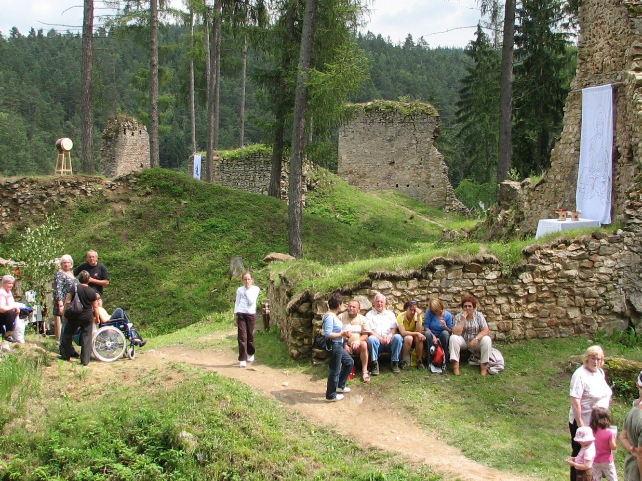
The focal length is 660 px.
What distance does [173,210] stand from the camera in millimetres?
18828

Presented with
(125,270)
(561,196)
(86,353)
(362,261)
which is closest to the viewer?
(86,353)

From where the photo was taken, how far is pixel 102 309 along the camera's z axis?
9.47 meters

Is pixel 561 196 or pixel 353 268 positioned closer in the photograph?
pixel 353 268

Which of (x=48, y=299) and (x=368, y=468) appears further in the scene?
(x=48, y=299)

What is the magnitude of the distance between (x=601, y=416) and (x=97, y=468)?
487cm

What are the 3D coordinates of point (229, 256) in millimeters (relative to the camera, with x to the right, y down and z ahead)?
(-2400, 428, 17373)

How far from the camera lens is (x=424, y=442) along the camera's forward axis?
24.0 feet

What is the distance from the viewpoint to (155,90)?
19768mm

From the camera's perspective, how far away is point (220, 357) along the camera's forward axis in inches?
415

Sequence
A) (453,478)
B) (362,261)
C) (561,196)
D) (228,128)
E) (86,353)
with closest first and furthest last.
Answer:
(453,478)
(86,353)
(362,261)
(561,196)
(228,128)

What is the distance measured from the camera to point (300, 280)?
409 inches

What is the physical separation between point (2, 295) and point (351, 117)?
1047cm

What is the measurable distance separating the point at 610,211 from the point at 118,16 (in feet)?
57.3

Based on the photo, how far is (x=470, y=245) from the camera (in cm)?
1022

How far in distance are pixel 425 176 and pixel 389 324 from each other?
2004cm

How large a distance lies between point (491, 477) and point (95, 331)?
589cm

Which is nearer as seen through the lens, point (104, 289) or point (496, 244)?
point (496, 244)

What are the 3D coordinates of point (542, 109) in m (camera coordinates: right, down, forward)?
(8.44, -4.99, 25.15)

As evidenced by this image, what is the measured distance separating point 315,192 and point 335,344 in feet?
51.9

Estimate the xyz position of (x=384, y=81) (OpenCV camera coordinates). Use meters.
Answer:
(7.38, -18.52, 77.07)

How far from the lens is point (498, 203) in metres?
15.7

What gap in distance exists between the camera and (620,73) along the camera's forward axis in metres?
11.9
